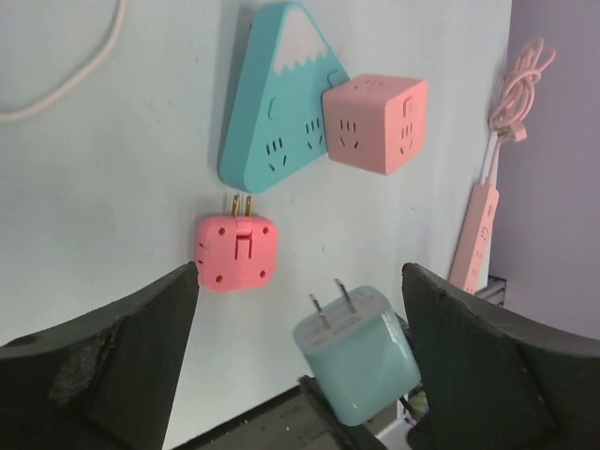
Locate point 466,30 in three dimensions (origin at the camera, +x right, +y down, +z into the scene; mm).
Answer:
(227, -275, 505)

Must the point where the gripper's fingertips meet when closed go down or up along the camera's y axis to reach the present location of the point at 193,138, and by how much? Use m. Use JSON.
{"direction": "up", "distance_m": 0.082}

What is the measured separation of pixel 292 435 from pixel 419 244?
0.28m

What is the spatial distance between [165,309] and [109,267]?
0.471ft

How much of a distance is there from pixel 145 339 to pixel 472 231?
0.55m

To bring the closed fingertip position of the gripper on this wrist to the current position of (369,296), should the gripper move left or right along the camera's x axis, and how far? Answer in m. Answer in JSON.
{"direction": "right", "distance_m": 0.030}

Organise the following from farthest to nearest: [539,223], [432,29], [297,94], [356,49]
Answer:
[539,223] → [432,29] → [356,49] → [297,94]

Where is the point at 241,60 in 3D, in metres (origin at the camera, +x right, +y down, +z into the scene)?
(-0.047, -0.128, 0.279)

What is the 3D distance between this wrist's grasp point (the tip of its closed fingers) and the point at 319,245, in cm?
21.3

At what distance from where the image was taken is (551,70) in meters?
0.62

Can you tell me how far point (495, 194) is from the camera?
1.899 feet

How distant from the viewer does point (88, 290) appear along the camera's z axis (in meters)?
0.23

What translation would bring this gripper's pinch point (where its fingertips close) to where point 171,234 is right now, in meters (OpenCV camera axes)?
(-0.092, -0.013, 0.110)

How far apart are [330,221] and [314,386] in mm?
217

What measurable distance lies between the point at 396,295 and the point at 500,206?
38.6 cm

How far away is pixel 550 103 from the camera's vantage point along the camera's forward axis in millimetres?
632

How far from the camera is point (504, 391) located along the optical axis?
72 mm

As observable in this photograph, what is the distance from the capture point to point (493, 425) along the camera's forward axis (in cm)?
7.7

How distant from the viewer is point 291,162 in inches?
11.20

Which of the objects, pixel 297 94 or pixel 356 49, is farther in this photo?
pixel 356 49

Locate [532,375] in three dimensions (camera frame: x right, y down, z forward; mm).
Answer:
(40, 26, 64)

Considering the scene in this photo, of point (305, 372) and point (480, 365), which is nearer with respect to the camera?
point (480, 365)

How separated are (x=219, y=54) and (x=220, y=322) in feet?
0.68

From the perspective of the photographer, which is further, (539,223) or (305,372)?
(539,223)

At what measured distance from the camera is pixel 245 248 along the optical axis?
0.932 feet

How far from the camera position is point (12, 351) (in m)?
0.07

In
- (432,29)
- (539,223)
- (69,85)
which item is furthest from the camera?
(539,223)
